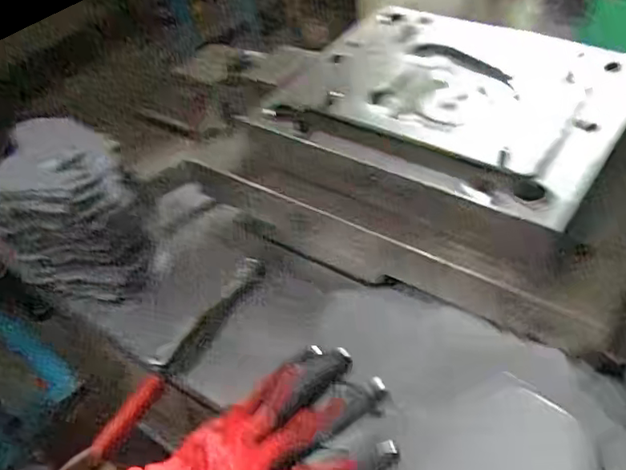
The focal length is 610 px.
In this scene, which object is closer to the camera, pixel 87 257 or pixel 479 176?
pixel 479 176

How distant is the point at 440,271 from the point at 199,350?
364 mm

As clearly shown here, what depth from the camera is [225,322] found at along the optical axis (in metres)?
0.756

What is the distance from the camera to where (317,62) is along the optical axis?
0.707m

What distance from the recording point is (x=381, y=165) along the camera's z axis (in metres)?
0.541

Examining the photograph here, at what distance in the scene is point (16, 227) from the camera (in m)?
0.683

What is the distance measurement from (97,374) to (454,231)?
62.1 cm

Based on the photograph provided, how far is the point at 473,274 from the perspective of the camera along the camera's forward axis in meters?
0.509

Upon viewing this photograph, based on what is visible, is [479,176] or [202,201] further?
[202,201]

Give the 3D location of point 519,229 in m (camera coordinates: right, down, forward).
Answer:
(0.169, -0.004, 0.491)

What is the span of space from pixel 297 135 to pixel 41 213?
0.284 metres

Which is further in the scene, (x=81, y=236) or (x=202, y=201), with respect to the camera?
(x=202, y=201)

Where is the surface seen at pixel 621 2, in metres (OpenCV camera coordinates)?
(1.052, -0.791, 2.031)

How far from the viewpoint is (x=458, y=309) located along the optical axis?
0.548 metres

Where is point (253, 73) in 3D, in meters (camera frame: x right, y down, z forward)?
(-0.070, -0.193, 0.737)

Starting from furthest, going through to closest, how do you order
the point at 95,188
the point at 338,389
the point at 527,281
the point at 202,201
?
the point at 202,201 → the point at 95,188 → the point at 527,281 → the point at 338,389

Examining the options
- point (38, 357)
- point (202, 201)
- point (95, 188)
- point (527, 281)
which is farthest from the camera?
point (38, 357)

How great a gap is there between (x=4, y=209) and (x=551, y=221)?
55.3 cm

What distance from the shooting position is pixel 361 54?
685mm

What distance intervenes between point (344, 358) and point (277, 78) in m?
0.437

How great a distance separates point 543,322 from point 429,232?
0.122m

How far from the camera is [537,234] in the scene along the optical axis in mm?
488

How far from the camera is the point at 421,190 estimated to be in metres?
0.524
